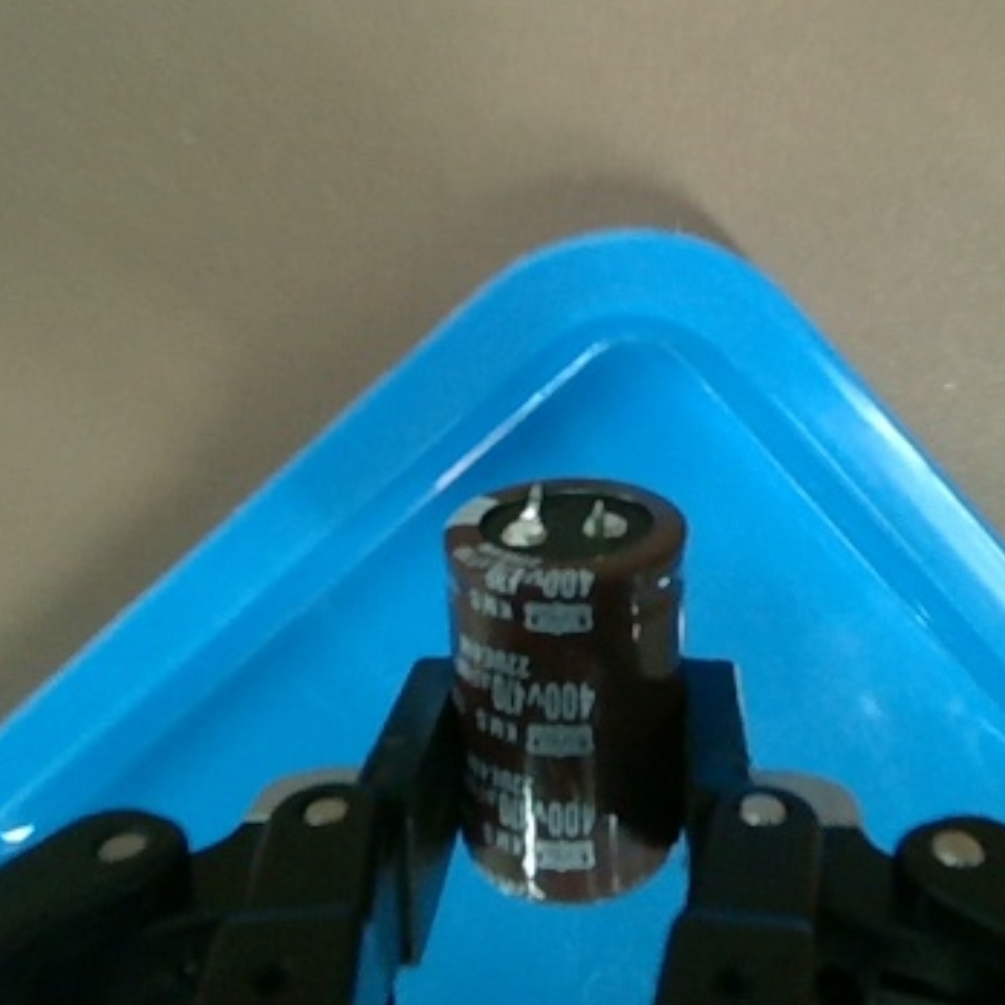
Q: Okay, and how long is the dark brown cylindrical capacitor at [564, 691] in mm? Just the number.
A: 51
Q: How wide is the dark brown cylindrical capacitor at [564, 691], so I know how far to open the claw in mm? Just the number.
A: 28
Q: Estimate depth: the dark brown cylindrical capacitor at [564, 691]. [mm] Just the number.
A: 128
